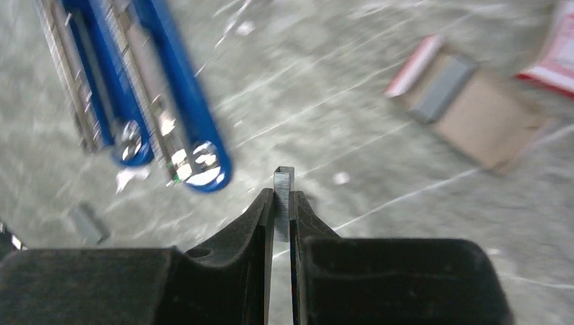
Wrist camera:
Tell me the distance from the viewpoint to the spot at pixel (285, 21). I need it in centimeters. Roughly 18.6cm.
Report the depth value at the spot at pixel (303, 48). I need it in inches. 7.3in.
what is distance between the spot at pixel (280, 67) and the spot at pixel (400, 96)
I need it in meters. Somewhere around 0.075m.
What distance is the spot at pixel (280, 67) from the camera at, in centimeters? 19.0cm, roughly.
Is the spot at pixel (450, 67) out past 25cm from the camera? No.
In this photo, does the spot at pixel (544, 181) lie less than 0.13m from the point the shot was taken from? No.
